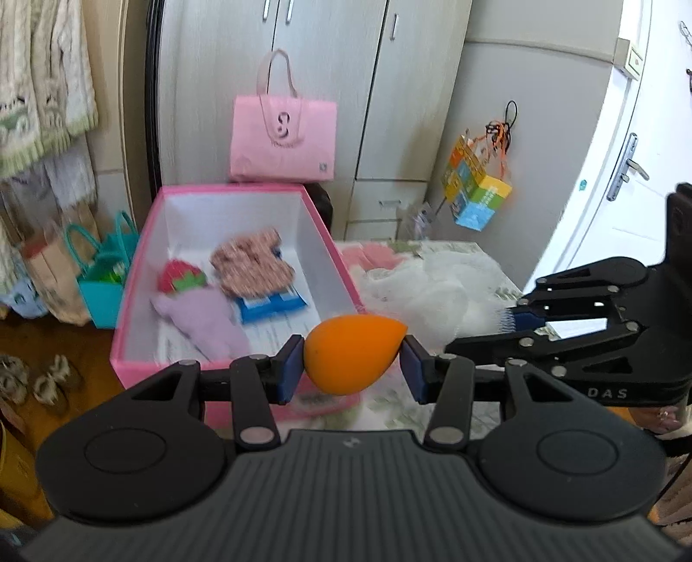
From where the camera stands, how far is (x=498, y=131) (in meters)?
0.861

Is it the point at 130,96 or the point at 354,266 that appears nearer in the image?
the point at 354,266

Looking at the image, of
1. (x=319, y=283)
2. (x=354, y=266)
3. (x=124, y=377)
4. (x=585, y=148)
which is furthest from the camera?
(x=585, y=148)

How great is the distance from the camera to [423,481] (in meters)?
0.047

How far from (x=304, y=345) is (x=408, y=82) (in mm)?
1149

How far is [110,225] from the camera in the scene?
103.0cm

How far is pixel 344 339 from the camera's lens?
132 millimetres

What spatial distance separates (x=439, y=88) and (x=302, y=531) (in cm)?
131.0

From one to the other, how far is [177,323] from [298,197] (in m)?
0.241

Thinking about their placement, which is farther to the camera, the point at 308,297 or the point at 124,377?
the point at 308,297

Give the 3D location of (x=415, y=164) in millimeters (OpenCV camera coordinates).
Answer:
(271, -415, 1256)

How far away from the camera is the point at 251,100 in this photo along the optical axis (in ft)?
2.752

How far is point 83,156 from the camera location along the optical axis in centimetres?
78.5

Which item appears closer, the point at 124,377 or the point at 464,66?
the point at 124,377

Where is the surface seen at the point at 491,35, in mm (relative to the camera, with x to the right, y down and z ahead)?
(519, -845, 869)

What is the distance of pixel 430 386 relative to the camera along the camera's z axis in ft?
0.337

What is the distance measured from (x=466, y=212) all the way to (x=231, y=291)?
0.793 meters

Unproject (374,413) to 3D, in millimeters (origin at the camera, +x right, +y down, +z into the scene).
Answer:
(26, 150, 305)

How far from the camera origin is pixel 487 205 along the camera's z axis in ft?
2.994

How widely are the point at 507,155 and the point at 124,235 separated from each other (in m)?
1.275

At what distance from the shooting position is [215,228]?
435 millimetres

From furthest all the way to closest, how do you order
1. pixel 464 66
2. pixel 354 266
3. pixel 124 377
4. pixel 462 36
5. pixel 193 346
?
pixel 464 66 → pixel 462 36 → pixel 354 266 → pixel 193 346 → pixel 124 377

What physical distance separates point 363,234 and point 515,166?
708mm
